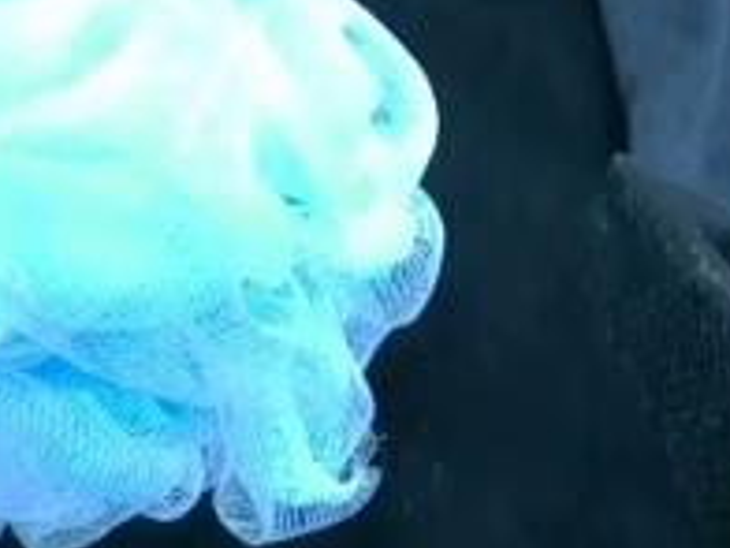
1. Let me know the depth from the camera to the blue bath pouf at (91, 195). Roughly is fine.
Roughly 191 millimetres
